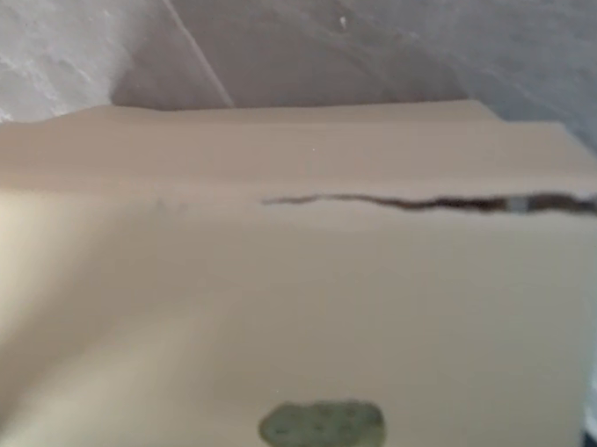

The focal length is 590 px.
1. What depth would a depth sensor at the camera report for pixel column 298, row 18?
12.3 centimeters.
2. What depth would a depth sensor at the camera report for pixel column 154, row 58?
13.1 centimeters.
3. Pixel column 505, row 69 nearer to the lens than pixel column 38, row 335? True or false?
False.
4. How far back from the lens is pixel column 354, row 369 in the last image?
7.9 centimeters.
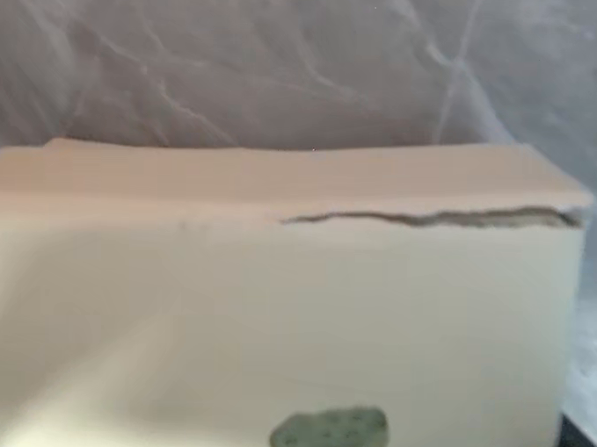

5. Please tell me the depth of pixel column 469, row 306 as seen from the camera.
8.4 centimeters.
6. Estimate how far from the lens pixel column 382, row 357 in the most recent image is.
8.6 centimeters.
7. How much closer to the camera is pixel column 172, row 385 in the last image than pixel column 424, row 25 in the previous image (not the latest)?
3.4 centimeters.
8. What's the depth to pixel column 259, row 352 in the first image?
7.9 centimeters.
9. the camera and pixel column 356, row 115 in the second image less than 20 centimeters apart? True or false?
True.
